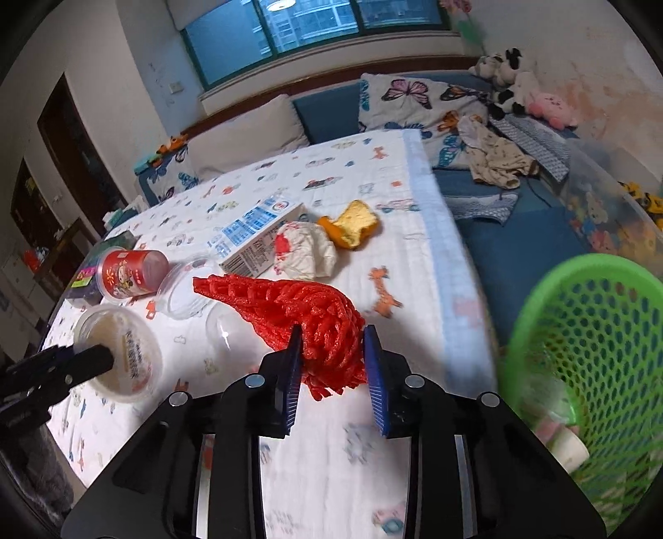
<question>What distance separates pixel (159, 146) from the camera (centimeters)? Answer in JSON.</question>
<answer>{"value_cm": 128.5}</answer>
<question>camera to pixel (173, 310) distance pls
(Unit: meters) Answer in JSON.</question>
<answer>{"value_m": 0.263}</answer>
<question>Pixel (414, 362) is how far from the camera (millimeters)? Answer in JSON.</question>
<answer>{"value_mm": 158}</answer>
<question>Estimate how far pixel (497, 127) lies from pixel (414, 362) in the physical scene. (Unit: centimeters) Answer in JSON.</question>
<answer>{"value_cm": 117.5}</answer>
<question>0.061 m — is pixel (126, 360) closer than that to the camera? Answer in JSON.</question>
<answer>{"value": false}</answer>
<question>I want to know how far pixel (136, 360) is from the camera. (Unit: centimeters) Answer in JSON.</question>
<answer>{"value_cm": 12.5}</answer>
